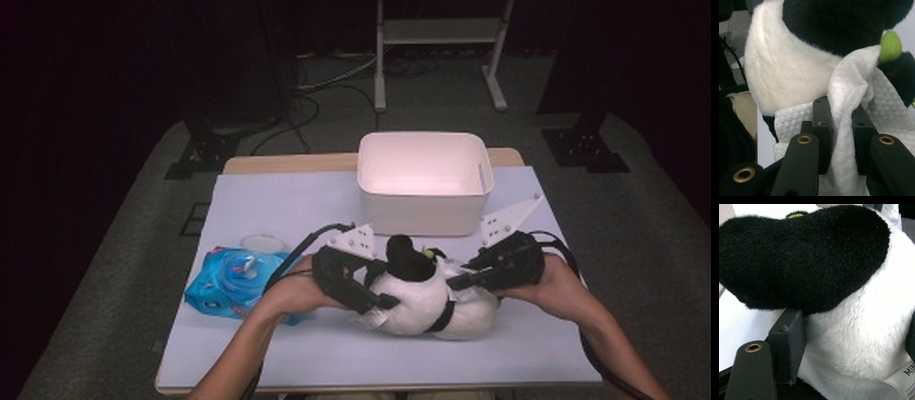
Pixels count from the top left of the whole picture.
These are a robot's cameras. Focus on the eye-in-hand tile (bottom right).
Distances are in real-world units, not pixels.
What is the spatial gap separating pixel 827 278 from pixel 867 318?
28 millimetres

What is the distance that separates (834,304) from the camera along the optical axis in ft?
0.277

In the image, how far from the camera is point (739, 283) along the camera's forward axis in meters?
0.097

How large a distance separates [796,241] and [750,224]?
0.071ft

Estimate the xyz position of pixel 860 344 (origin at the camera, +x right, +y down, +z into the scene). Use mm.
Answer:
(21, 20, 81)

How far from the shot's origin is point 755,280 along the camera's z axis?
0.095 m

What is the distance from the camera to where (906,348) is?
8.8 centimetres

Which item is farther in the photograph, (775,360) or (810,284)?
(810,284)

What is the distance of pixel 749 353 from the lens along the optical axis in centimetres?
6.6

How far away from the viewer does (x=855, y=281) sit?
92mm

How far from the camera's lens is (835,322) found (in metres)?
0.083

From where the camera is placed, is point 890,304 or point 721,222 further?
point 721,222

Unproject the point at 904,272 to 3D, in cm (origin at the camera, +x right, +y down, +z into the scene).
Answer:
(4.6, -1.6, 8.8)

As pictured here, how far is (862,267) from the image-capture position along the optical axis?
9.1 cm

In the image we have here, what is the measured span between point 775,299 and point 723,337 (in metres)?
0.208

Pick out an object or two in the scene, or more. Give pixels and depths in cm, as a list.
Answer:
- white fur [861, 326]: 8.0 cm

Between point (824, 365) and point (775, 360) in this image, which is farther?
point (824, 365)
